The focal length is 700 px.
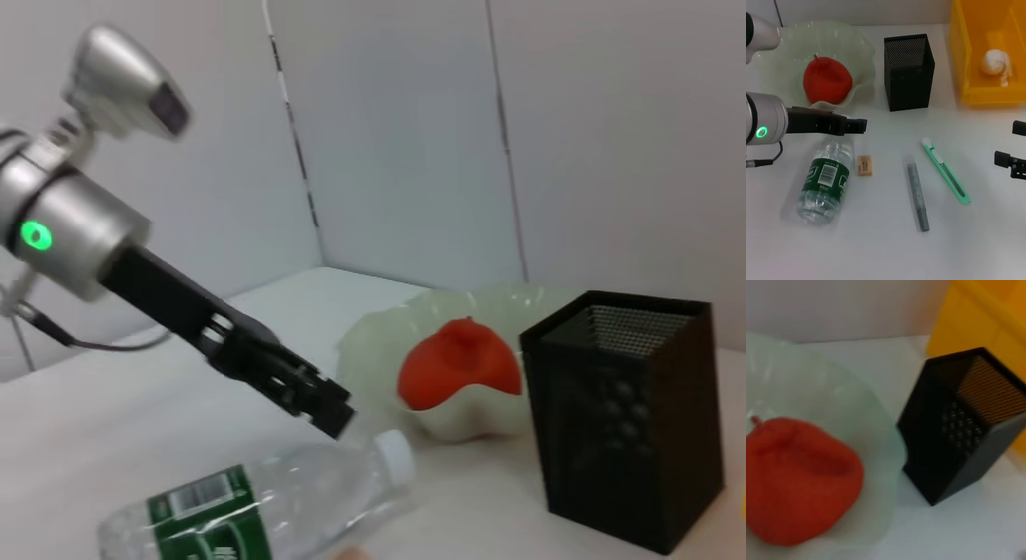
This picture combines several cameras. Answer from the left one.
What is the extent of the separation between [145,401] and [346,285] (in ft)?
1.05

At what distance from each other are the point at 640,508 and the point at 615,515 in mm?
17

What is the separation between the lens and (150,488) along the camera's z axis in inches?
20.37

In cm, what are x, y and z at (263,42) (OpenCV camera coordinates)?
(-15.1, -30.8, 91.6)

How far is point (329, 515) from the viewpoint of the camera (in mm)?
427

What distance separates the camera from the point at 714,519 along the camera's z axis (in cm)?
36.9

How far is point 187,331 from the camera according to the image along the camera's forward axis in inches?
15.95

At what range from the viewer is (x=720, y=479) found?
0.39m

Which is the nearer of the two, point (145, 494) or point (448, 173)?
point (145, 494)

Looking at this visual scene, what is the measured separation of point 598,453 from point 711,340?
3.20 inches

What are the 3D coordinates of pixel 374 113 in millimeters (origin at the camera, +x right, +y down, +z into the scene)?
(-7, -190, 798)

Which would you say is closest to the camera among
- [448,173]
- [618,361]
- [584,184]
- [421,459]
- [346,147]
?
[618,361]

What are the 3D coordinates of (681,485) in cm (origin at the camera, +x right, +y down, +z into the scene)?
(15.1, 10.2, 35.6)

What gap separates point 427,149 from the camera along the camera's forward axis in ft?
2.44

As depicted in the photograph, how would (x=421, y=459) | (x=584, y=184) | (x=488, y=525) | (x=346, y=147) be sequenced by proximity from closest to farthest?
(x=488, y=525)
(x=421, y=459)
(x=584, y=184)
(x=346, y=147)

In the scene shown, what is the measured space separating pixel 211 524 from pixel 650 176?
0.40m

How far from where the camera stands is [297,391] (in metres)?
0.41

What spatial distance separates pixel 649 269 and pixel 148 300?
389 millimetres

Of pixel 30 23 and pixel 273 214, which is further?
pixel 273 214

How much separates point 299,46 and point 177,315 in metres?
0.56

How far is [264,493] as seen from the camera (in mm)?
398

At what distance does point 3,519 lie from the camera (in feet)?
1.69

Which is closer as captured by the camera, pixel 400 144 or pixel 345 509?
pixel 345 509
